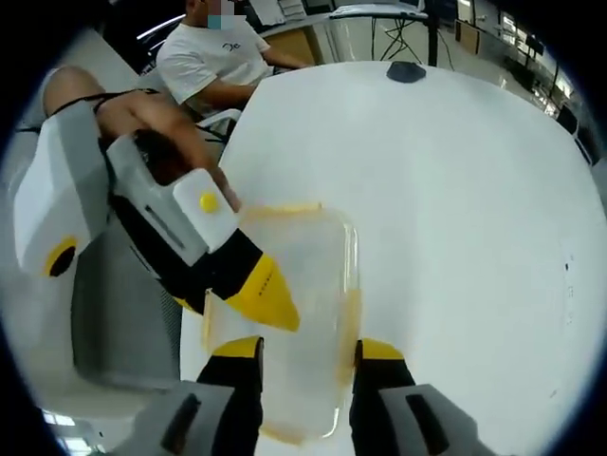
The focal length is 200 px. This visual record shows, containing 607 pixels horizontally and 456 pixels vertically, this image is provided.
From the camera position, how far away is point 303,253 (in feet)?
0.700

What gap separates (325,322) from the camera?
18.4 cm

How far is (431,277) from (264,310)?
0.536 ft

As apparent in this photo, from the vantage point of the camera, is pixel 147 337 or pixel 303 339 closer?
pixel 303 339

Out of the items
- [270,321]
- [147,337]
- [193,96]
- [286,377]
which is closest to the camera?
[270,321]

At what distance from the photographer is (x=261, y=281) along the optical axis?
0.087 m

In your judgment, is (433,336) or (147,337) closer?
(433,336)

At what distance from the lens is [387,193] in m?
0.208

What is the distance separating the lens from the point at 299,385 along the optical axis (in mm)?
168

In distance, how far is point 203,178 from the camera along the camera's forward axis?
64 millimetres

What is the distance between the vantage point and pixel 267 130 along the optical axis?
11.85 inches

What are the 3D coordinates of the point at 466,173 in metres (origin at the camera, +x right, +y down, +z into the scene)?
(0.210, -0.090, 0.185)

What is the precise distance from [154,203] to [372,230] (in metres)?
0.190

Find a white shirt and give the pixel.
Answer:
(213,66)

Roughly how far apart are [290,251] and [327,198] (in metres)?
0.074

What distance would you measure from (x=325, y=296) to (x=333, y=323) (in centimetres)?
2.8

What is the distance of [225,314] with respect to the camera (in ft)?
0.706

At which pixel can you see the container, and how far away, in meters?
(303,284), 0.202 meters

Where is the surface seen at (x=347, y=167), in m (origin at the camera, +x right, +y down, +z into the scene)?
(0.053, -0.093, 0.232)
